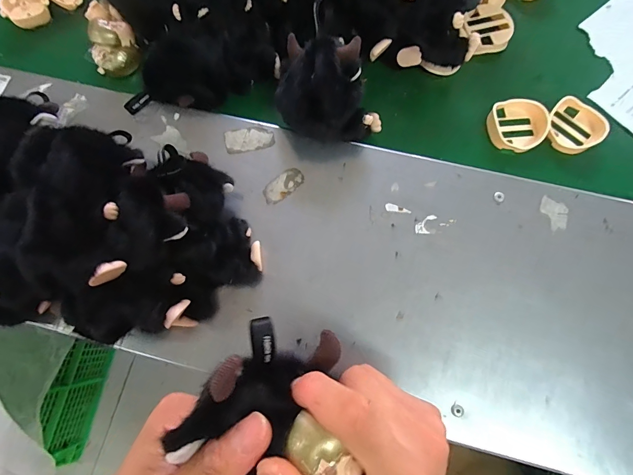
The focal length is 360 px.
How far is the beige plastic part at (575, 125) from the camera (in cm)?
36.9
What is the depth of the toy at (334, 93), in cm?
33.6
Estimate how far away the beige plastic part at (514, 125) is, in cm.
37.1
